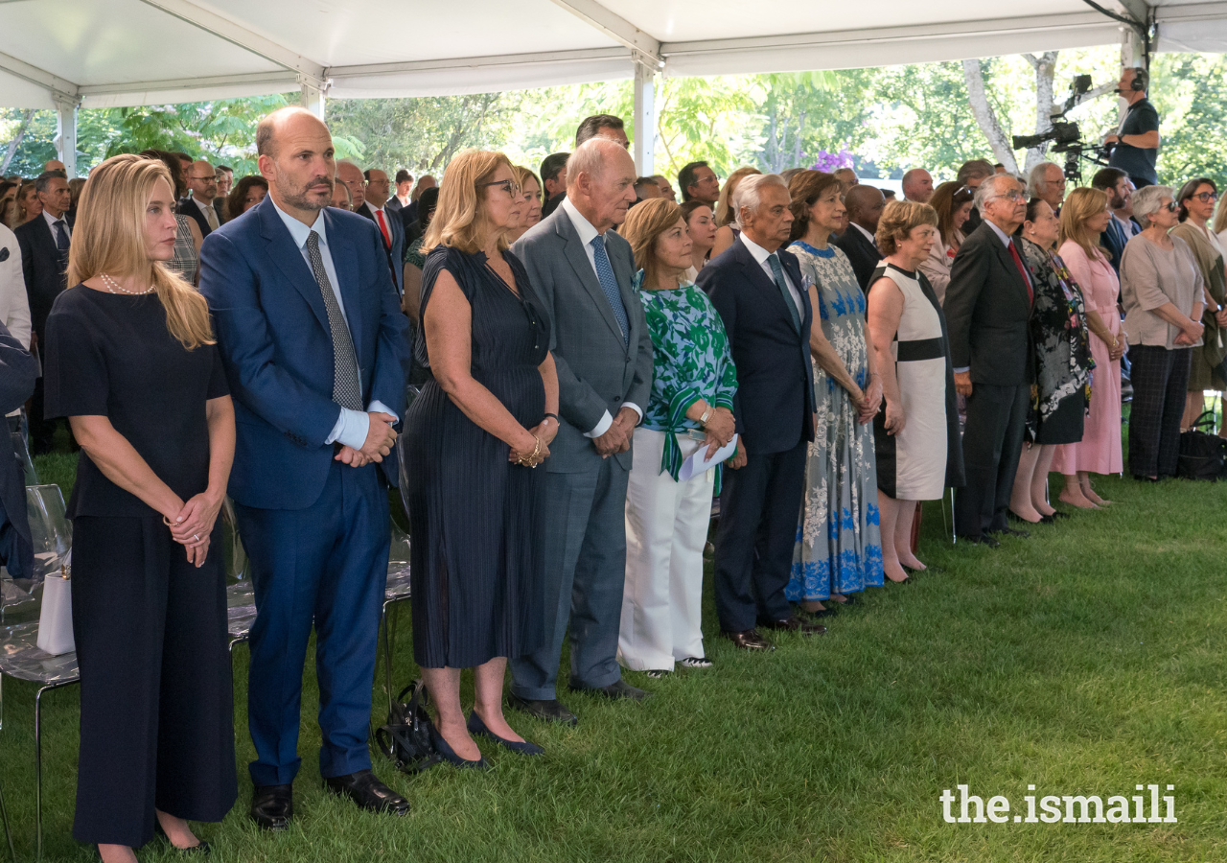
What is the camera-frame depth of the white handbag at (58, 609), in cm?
288.1
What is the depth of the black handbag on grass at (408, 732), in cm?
335.5
